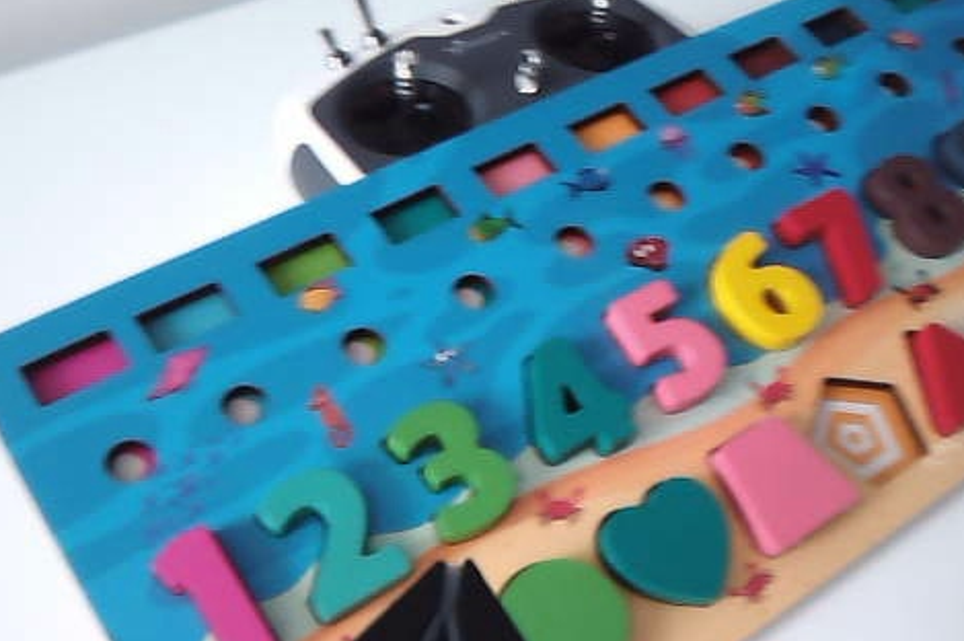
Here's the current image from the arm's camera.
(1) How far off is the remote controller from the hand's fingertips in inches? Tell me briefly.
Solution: About 10.6 inches straight-line.
